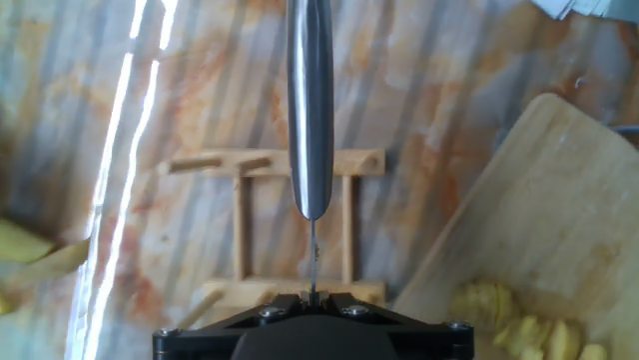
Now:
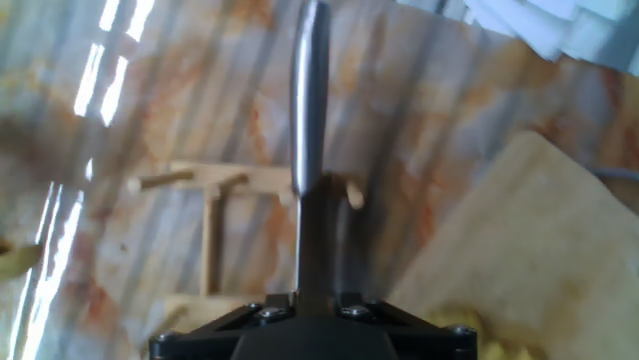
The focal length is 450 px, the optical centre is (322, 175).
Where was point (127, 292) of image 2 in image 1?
[169, 277]
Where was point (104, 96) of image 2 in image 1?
[138, 95]
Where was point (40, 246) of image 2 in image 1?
[89, 240]
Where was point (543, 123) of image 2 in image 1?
[561, 84]
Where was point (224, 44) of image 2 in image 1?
[243, 34]
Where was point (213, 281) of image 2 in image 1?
[246, 266]
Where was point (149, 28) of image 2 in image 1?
[175, 26]
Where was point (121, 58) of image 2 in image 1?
[153, 57]
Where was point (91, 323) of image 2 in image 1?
[138, 313]
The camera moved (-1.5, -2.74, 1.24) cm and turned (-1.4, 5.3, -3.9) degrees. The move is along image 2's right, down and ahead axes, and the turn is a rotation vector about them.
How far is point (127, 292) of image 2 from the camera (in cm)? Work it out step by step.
Same point in image 1: (169, 277)
Lens distortion: small
Corrected for the turn = (169, 277) rotated by (1.4, -5.3, 3.9) degrees = (115, 257)
Disparity in y = 257 - 292 = -35 px
Pixels from centre = 257 - 175 = 82 px
Depth = (focal length * move down - pixels from centre * move ahead) / disparity = (450 * (-2.74) - 82 * 1.24) / (-35) = (-1233 - 101.68) / (-35) = -1334.68 / (-35) = 38.1 cm
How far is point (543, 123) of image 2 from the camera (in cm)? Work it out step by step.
Same point in image 1: (561, 84)
Lens distortion: small
Corrected for the turn = (561, 84) rotated by (1.4, -5.3, 3.9) degrees = (517, 91)
Disparity in y = 91 - 123 = -32 px
Pixels from centre = 91 - 175 = -84 px
Depth = (focal length * move down - pixels from centre * move ahead) / disparity = (450 * (-2.74) - (-84) * 1.24) / (-32) = (-1233 - (-104.16)) / (-32) = -1128.84 / (-32) = 35.3 cm
